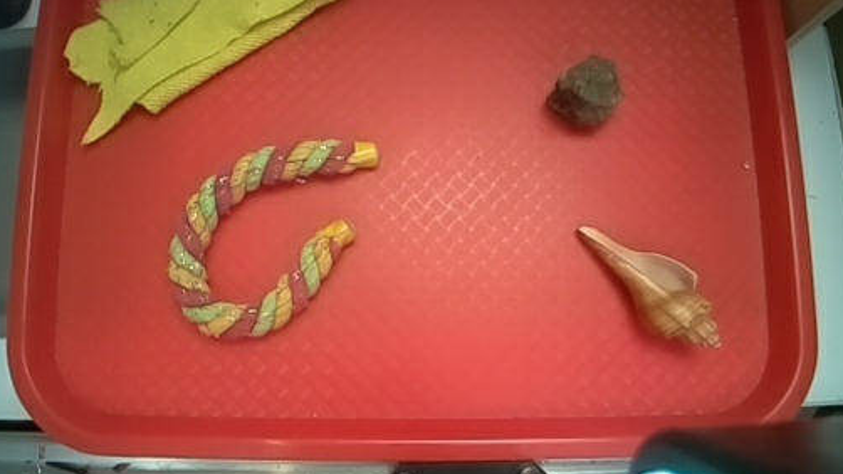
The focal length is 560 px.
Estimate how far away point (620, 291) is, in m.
0.288
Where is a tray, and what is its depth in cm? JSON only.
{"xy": [418, 402], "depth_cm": 28.2}
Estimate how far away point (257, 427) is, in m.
0.277
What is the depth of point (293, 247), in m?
0.286
